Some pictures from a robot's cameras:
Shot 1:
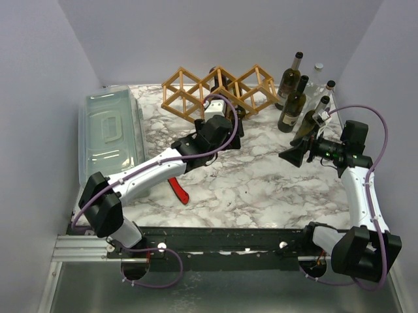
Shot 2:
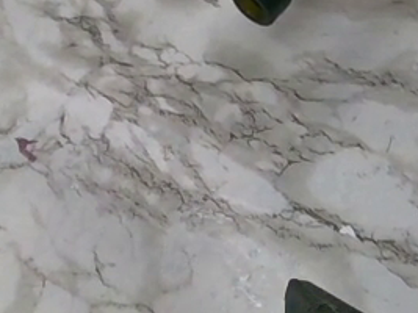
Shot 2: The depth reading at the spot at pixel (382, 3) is 0.413m.
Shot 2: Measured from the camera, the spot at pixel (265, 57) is 0.419m away.
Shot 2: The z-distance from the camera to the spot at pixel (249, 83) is 0.413m.
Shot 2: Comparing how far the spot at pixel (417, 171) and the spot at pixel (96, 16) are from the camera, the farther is the spot at pixel (96, 16).
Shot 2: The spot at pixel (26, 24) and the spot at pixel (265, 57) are 0.205m apart.
